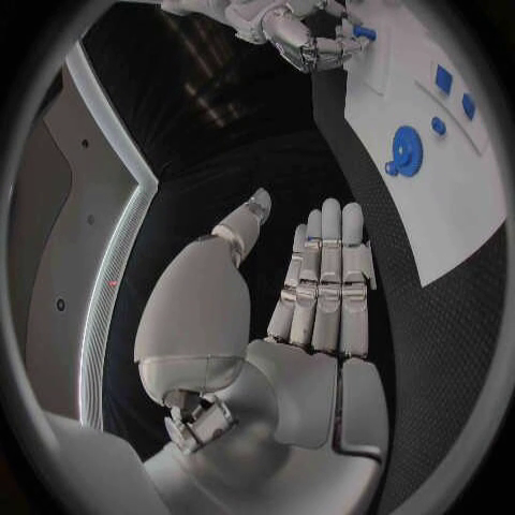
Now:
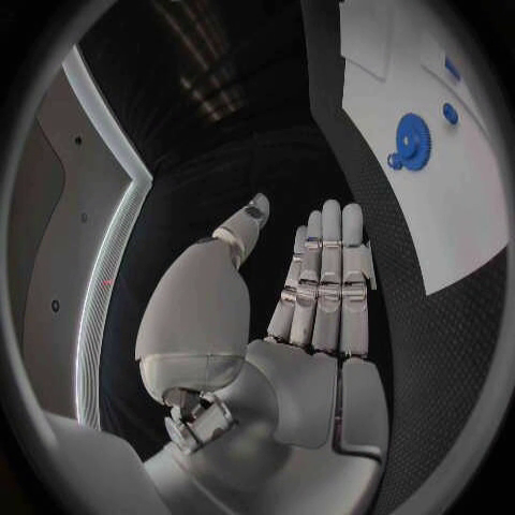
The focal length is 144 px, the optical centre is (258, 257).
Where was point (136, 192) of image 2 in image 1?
[142, 196]
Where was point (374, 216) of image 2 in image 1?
[374, 217]
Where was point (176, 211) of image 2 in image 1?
[182, 215]
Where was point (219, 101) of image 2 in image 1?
[224, 108]
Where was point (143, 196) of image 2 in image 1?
[149, 200]
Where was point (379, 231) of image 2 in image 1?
[378, 231]
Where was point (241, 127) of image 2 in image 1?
[246, 133]
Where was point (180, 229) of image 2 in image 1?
[186, 232]
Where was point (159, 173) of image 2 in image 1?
[165, 177]
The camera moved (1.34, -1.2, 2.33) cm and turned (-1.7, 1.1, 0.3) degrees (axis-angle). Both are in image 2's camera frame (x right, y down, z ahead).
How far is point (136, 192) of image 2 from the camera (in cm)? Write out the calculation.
In image 1: (142, 196)
Lens distortion: too large to triangulate
Depth ≈ 136.0 cm
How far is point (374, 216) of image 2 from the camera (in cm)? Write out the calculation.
In image 1: (374, 217)
Lens distortion: too large to triangulate
Depth ≈ 24.4 cm
